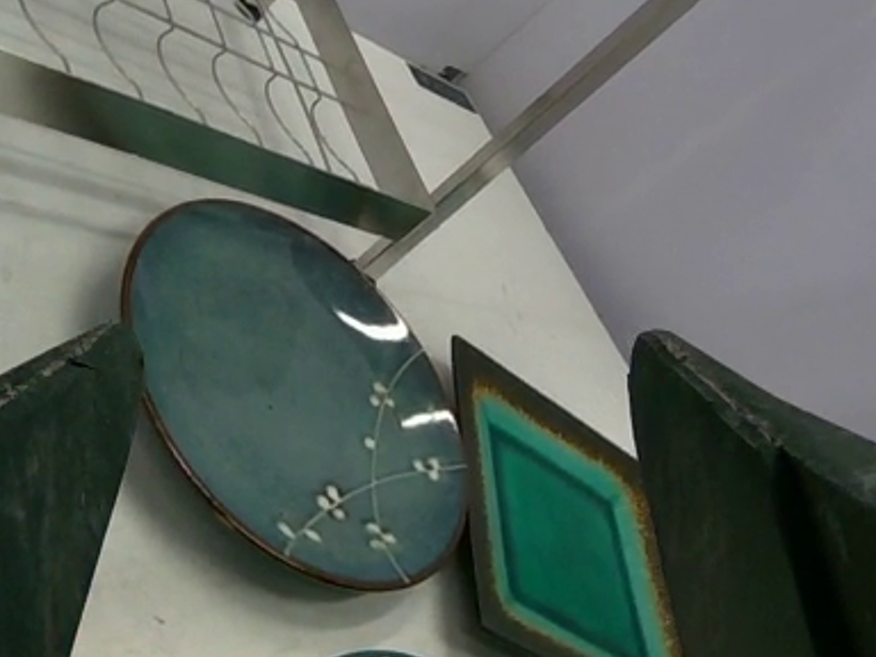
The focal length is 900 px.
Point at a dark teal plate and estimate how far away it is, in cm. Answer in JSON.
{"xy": [295, 395], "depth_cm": 44.2}
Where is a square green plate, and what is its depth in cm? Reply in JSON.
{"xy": [569, 569], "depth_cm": 52.5}
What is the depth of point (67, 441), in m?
0.12
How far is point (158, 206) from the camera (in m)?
0.47
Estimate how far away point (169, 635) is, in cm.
32.0
